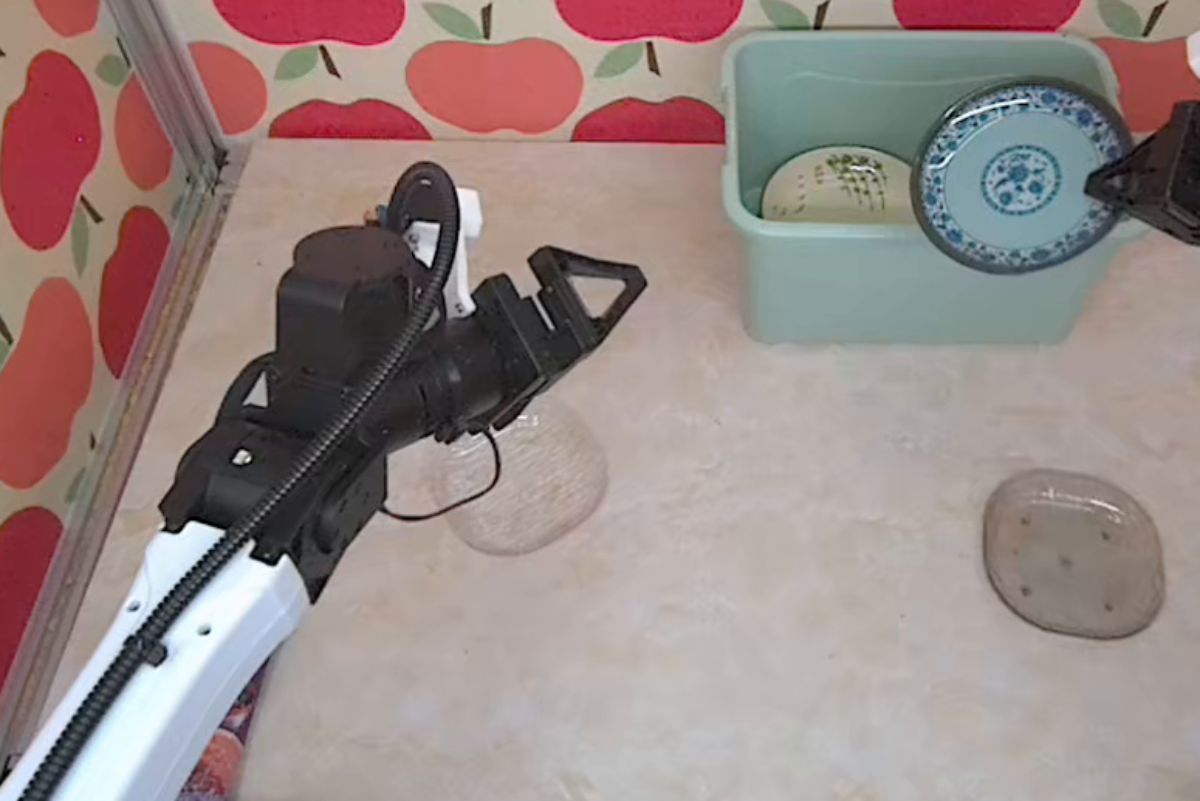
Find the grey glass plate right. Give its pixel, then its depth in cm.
(1069, 550), 94.1 cm
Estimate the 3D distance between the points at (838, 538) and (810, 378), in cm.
16.1
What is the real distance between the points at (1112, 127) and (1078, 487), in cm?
35.4
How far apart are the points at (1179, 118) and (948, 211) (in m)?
0.176
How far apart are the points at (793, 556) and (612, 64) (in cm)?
54.8
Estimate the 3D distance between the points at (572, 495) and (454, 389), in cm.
38.1
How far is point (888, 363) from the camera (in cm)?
106.8
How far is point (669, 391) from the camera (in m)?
1.045
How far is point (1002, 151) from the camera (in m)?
0.801
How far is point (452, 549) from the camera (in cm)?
94.3
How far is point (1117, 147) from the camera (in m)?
0.760
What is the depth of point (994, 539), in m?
0.940
